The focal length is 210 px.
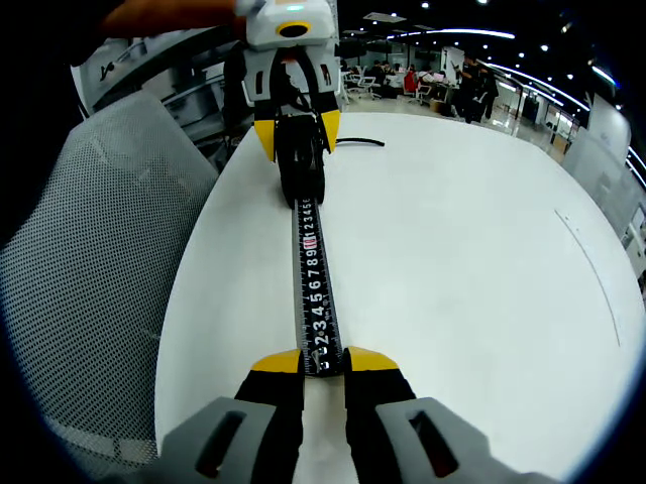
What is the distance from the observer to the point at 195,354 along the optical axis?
122 mm

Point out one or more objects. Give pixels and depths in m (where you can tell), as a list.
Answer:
- case [300, 152]: 0.185 m
- black cable [357, 140]
- blade [312, 287]: 0.143 m

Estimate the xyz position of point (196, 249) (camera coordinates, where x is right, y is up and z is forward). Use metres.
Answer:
(-0.135, 0.000, 0.191)

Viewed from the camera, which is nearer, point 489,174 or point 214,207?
point 214,207

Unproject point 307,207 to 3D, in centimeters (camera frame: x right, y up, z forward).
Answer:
(-1.9, 4.0, 20.2)

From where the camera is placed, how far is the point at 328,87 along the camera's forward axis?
0.166 meters

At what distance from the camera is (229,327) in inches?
5.45

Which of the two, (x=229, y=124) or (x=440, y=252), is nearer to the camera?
(x=440, y=252)

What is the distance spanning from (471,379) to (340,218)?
0.598ft

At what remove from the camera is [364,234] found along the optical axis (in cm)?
19.1

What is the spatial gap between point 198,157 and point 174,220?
12.2 cm

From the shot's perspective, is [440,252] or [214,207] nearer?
[440,252]

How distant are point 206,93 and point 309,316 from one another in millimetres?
1399

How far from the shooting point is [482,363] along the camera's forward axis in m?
0.105

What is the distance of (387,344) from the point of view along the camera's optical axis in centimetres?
12.6

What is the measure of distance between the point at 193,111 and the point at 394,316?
4.820 feet

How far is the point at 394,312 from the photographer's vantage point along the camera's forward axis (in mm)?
141

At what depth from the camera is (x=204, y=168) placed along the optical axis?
0.278 meters
